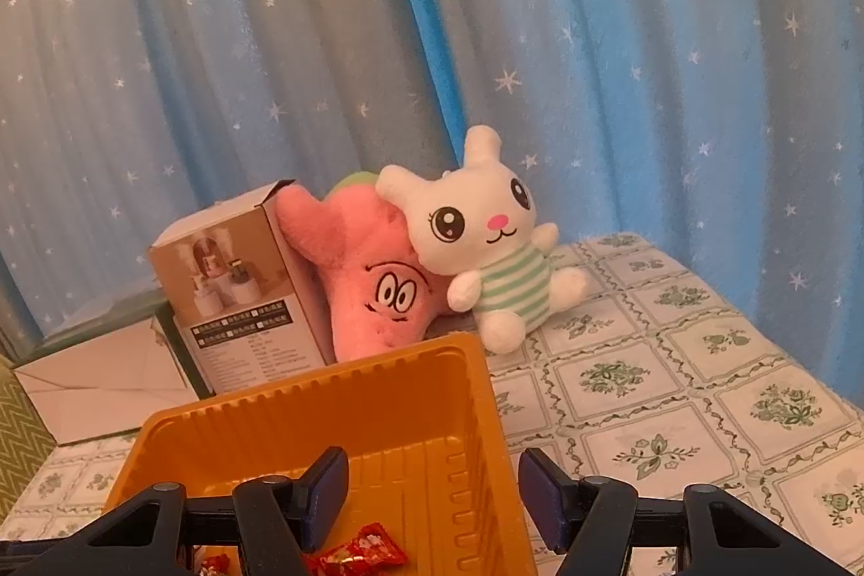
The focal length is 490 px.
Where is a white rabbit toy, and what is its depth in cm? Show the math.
Pixel: (487, 242)
Endpoints: (443, 174), (540, 326)
Size in pixels = √((540 − 443)² + (326 − 174)²) = 180 px
Actual size ≈ 15.6 cm
Distance from the camera = focal length × actual size ÷ size in pixels = 490 × 15.6 ÷ 180 = 42.5 cm
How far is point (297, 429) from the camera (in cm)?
33.9
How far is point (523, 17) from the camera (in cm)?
46.4
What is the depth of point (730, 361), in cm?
32.0
